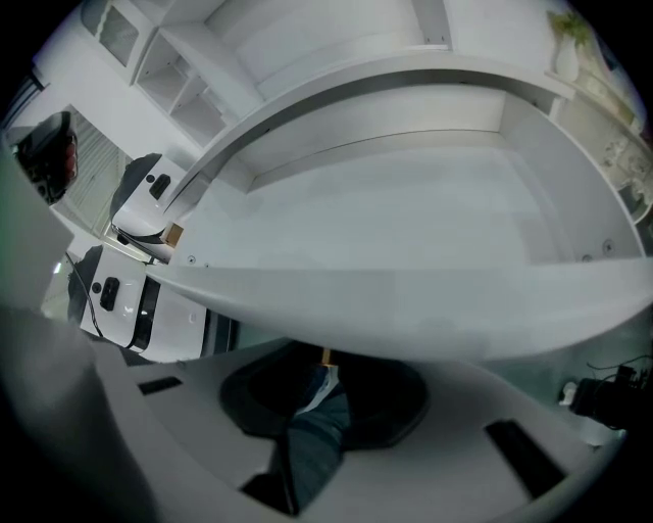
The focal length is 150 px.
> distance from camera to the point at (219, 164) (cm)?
25.5 centimetres
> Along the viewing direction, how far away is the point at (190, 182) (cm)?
25.3 centimetres
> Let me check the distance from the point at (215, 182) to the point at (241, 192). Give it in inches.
2.2 inches
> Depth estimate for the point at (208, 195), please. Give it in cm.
23.9 centimetres
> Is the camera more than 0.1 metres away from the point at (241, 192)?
Yep
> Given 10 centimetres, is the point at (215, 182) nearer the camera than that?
Nope
